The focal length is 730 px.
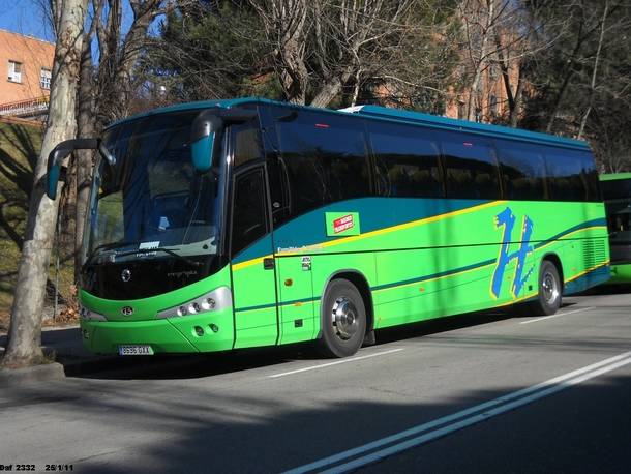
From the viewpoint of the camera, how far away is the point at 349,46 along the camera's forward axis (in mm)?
16547

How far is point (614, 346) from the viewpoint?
10461mm

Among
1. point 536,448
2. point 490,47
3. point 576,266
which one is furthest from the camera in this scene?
point 490,47

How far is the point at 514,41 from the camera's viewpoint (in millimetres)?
22047

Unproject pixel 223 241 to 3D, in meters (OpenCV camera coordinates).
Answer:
(-1.11, 0.06, 8.80)

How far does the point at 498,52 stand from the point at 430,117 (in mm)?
11010

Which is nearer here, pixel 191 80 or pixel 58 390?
pixel 58 390

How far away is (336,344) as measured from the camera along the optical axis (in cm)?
1040

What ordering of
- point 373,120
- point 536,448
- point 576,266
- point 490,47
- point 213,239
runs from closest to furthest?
point 536,448
point 213,239
point 373,120
point 576,266
point 490,47

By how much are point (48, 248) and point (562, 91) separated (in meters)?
21.9

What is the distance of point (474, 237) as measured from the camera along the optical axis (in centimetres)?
1338

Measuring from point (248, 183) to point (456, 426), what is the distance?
14.0 ft

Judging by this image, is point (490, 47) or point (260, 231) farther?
point (490, 47)

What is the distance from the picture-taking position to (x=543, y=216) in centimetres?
1534

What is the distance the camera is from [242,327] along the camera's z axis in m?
8.94

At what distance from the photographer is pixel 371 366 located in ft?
31.6

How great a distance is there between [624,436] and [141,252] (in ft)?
18.9

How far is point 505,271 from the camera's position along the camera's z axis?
46.3 feet

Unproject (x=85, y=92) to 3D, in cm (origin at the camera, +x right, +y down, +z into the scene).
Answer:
(-512, -321, 1619)

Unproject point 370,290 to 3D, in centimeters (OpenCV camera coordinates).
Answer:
(83, 80, 1095)

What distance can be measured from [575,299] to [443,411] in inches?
552

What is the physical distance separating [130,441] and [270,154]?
4.51m
